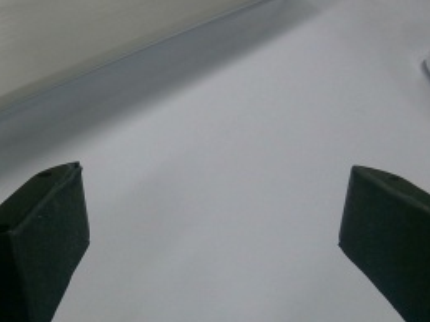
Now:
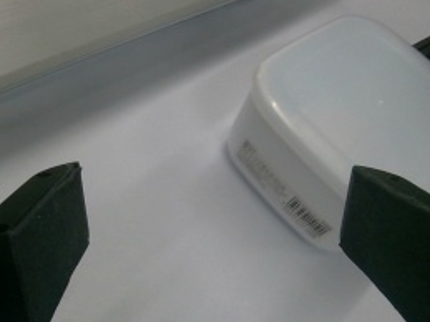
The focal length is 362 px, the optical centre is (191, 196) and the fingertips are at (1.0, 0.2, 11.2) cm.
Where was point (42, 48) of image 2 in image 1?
[38, 69]
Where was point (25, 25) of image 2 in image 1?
[22, 47]
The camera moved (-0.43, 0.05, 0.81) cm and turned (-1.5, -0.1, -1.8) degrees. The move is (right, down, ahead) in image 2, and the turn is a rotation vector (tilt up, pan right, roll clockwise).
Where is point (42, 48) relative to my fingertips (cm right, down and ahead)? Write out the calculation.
Same point in image 1: (38, 69)
Lens distortion: small
With the camera's turn undone = (38, 69) rotated by (1.5, 0.1, 1.8) degrees = (42, 54)
Shift in y = 54 − 48 = 6 px, too small to triangulate
Estimated depth ≈ 22.1 cm
Right of the camera = (x − centre x) × depth ÷ focal length = (42 − 191) × 22.1 ÷ 362 = -9.1 cm
Down from the camera = (y − centre y) × depth ÷ focal length = (48 − 196) × 22.1 ÷ 362 = -9.0 cm
Offset = (right, down, depth) − fingertips = (-9.1, -9.0, 22.1) − (1.0, 0.2, 11.2) = (-10.1, -9.2, 10.9) cm
Would the fingertips close on that exact spot? no
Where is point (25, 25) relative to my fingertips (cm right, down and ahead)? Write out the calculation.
Same point in image 1: (22, 47)
Lens distortion: small
With the camera's turn undone = (22, 47) rotated by (1.5, 0.1, 1.8) degrees = (26, 31)
Shift in y = 31 − 25 = 6 px, too small to triangulate
Estimated depth ≈ 22.7 cm
Right of the camera = (x − centre x) × depth ÷ focal length = (25 − 191) × 22.7 ÷ 362 = -10.4 cm
Down from the camera = (y − centre y) × depth ÷ focal length = (25 − 196) × 22.7 ÷ 362 = -10.7 cm
Offset = (right, down, depth) − fingertips = (-10.4, -10.7, 22.7) − (1.0, 0.2, 11.2) = (-11.4, -10.9, 11.5) cm
Would the fingertips close on that exact spot? no
